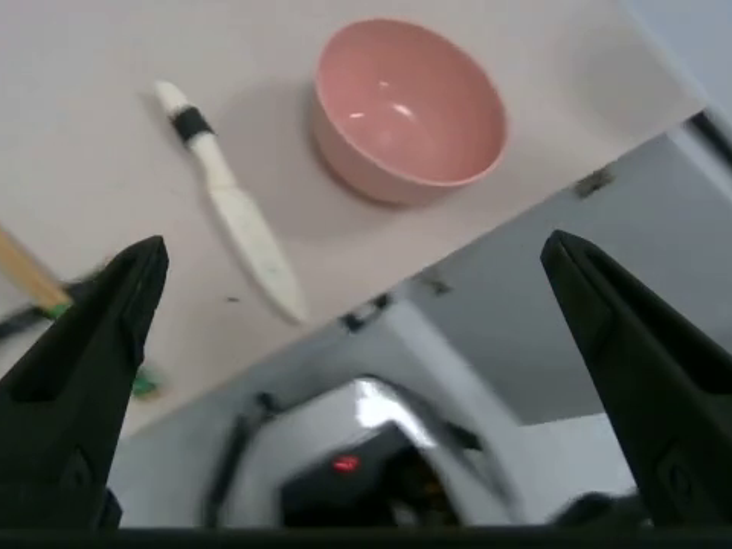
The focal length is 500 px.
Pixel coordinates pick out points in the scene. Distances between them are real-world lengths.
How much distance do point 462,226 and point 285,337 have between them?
0.598 feet

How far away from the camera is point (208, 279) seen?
1.056ft

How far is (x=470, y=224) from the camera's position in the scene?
423mm

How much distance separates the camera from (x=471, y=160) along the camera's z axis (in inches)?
15.12

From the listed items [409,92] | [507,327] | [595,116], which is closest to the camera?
[409,92]

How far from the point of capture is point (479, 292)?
1.00 meters

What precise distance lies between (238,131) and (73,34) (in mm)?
147

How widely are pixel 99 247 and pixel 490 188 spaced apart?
1.047 feet

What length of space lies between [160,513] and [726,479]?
3.319ft

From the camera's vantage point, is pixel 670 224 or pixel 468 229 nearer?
pixel 468 229

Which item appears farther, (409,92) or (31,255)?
(409,92)

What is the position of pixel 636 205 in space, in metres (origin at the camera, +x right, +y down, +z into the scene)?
(0.363, -0.093, 0.700)

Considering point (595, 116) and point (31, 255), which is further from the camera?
point (595, 116)

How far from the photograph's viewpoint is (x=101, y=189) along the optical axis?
0.32m

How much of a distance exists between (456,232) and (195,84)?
24.0 centimetres

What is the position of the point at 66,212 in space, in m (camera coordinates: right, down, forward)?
(-0.195, -0.040, 0.307)

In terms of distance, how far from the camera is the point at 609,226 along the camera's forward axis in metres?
0.74

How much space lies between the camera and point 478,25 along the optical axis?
21.34 inches

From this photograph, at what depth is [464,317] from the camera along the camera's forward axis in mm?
1068

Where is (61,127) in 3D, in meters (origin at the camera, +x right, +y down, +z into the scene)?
(-0.213, -0.103, 0.329)

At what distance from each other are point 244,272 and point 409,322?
2.924 ft

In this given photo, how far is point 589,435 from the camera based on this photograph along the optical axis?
126.2cm

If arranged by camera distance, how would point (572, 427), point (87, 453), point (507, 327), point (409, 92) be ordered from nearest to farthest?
point (87, 453)
point (409, 92)
point (507, 327)
point (572, 427)
